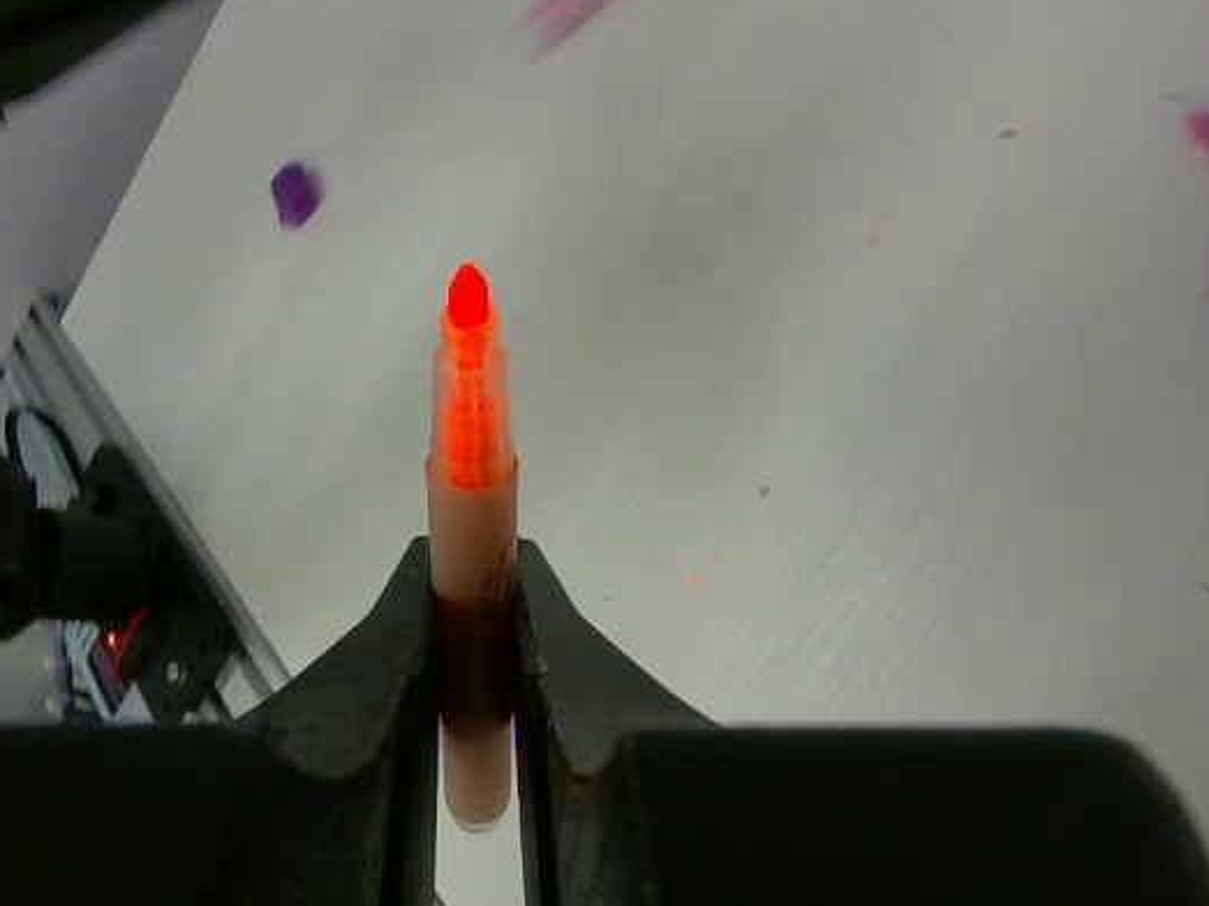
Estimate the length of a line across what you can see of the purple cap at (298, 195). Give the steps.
Physical size ≈ 3.5 cm
Edge pixels: (290, 165), (305, 221)
Apparent size = sqrt((305 - 290)^2 + (221 - 165)^2) = 58 px
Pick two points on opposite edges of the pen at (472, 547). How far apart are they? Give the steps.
Physical size ≈ 1.1 cm
Edge pixels: (431, 547), (516, 547)
Apparent size = 516 - 431 = 85 px
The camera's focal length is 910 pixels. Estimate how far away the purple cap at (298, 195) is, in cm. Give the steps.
Distance = focal length * physical size / apparent size = 910 * 3.5 / 58 = 54.9 cm
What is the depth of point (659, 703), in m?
0.084
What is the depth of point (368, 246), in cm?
47.4
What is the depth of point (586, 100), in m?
0.400
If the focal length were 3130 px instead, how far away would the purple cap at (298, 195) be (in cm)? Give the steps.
Distance = focal length * physical size / apparent size = 3130 * 3.5 / 58 = 188.9 cm
